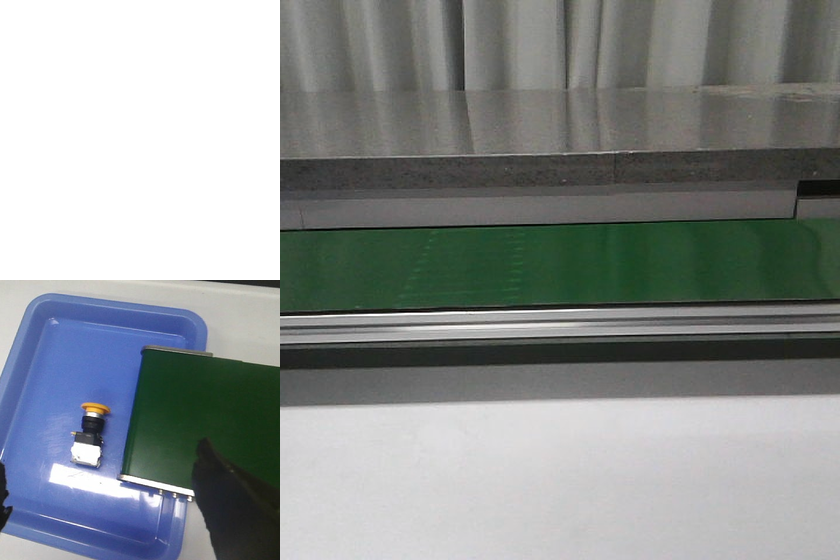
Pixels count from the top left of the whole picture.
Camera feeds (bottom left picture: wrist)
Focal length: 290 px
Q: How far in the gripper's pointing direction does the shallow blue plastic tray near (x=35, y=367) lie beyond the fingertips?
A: 31.6 centimeters
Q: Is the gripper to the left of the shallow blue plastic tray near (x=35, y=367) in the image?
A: no
